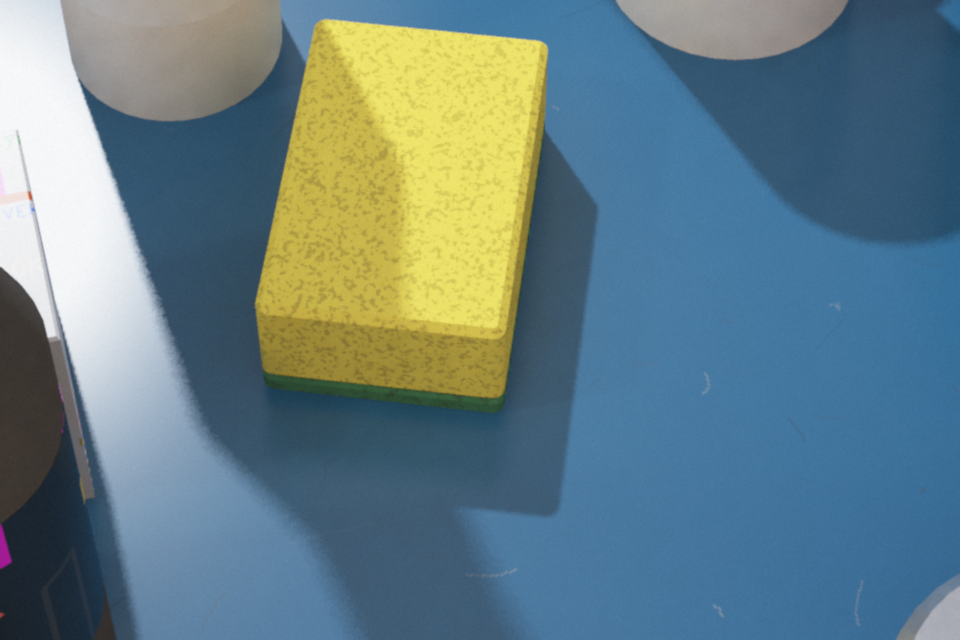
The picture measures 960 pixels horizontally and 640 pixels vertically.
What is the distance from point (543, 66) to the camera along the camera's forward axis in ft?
2.370

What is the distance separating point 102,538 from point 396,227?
0.107 meters

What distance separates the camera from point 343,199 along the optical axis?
27.39 inches

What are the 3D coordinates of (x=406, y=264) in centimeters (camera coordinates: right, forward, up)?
(-1.8, 68.4, 1.4)

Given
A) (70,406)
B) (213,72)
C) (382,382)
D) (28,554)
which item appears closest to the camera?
(28,554)

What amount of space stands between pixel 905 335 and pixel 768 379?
0.039 meters

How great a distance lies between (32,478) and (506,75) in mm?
215

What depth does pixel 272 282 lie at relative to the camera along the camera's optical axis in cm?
68.1

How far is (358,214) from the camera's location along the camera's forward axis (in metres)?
0.693

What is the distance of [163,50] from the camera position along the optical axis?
73.2cm

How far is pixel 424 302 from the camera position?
67.8 centimetres

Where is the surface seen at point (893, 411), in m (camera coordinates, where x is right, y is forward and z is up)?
(0.106, 0.704, -0.023)

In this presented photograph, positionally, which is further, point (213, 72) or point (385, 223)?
point (213, 72)

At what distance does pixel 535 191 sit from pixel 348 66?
62 millimetres

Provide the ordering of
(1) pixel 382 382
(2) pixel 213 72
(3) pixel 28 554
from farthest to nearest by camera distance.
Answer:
(2) pixel 213 72 → (1) pixel 382 382 → (3) pixel 28 554

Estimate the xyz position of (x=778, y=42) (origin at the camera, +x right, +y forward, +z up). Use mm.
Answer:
(83, 766, 77)

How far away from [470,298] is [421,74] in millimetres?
73

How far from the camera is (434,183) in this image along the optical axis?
0.699 metres

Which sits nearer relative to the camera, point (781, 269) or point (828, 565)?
point (828, 565)

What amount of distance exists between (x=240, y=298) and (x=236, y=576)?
0.274 feet

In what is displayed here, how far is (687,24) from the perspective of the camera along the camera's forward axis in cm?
76.2

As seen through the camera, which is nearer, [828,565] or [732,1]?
[828,565]

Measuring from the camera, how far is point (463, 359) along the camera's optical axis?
2.242 feet
